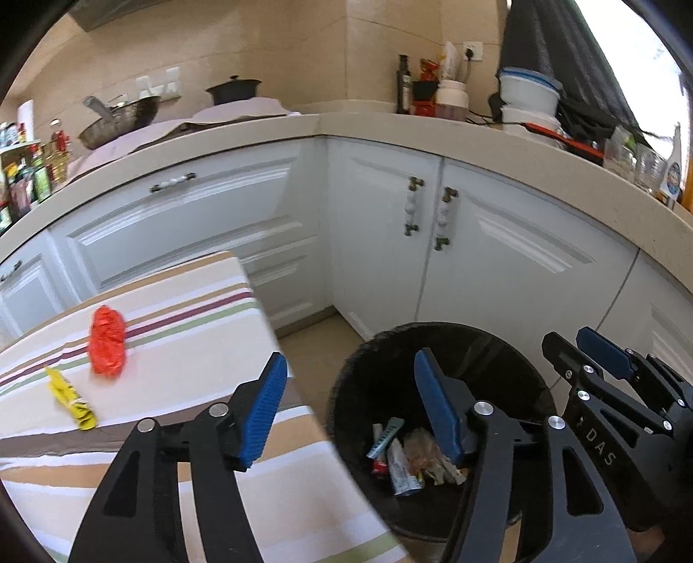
In this image, the depth of pixel (145, 208) is roughly 18.6 inches.
Depth comparison of pixel (481, 417) and pixel (458, 151): the farther is pixel (458, 151).
Measured from the camera, the closer of pixel (274, 231) and pixel (474, 219) is pixel (474, 219).
In camera coordinates, pixel (320, 501) has a depth of 4.8 inches.
As the crow flies, pixel (458, 151) to pixel (320, 501) is 17.0 inches.
A straight line from pixel (215, 212) to pixel (481, 417) would be 27.4 inches long.
Measured from the camera, pixel (215, 212) is 23.5 inches away.
